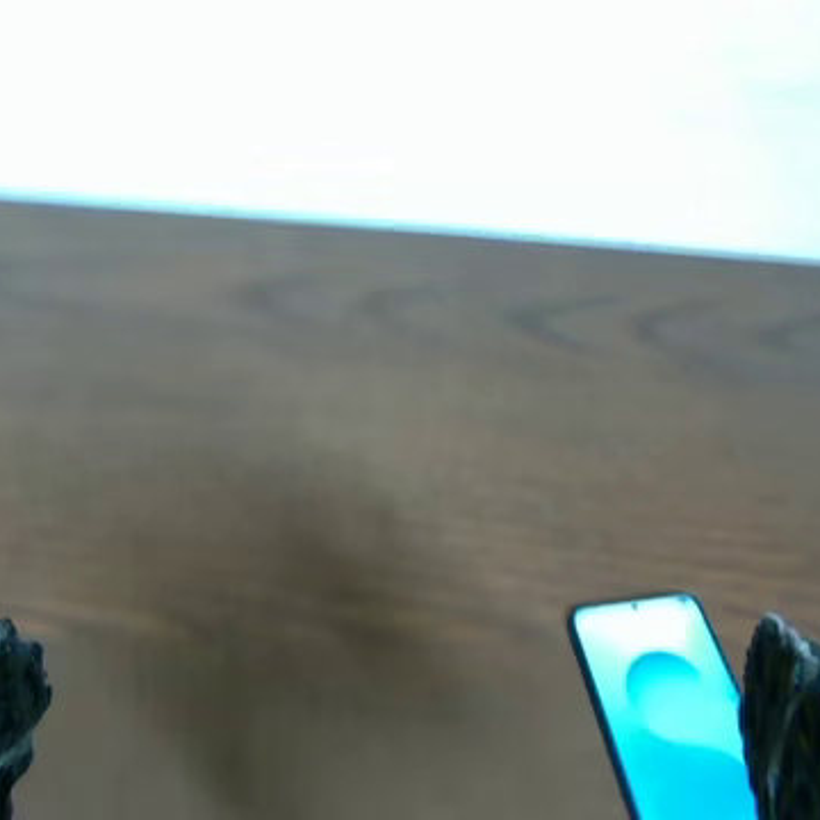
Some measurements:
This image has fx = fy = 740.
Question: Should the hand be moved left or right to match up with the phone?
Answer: right

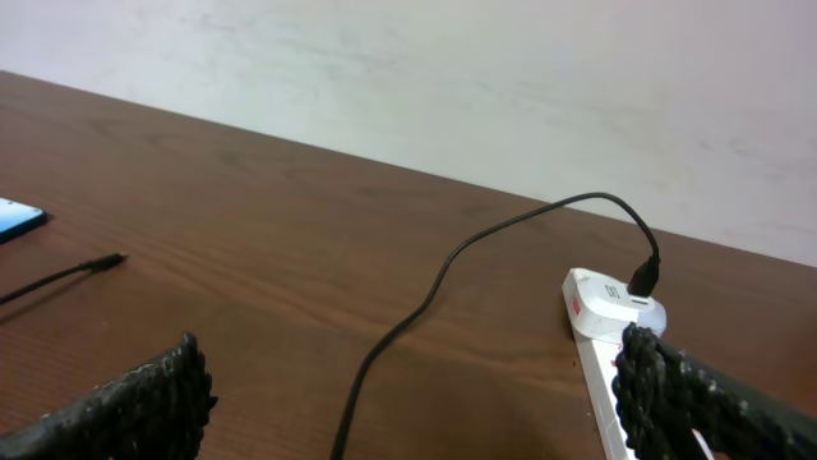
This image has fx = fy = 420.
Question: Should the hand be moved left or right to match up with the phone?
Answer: left

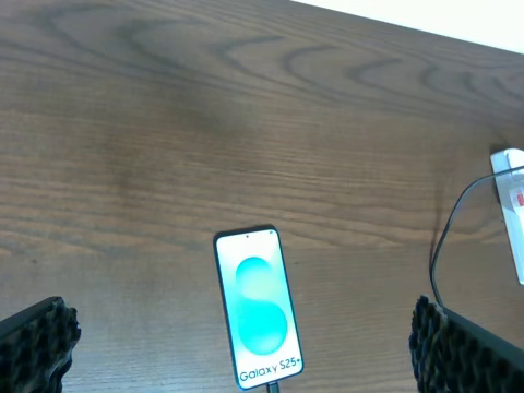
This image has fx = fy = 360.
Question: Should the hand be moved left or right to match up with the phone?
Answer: right

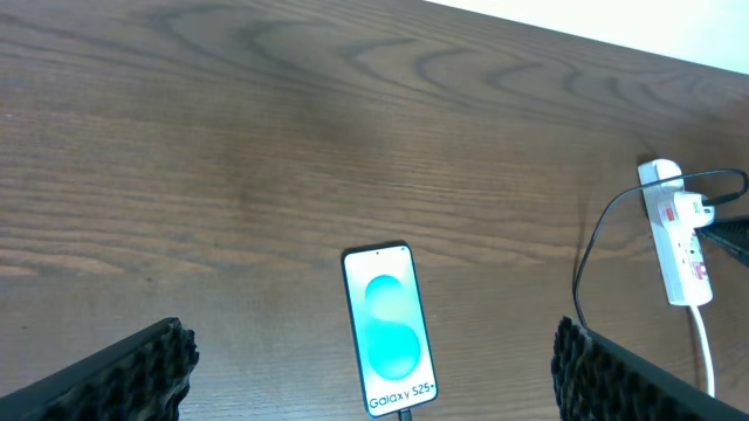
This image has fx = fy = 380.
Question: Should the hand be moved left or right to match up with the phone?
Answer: right

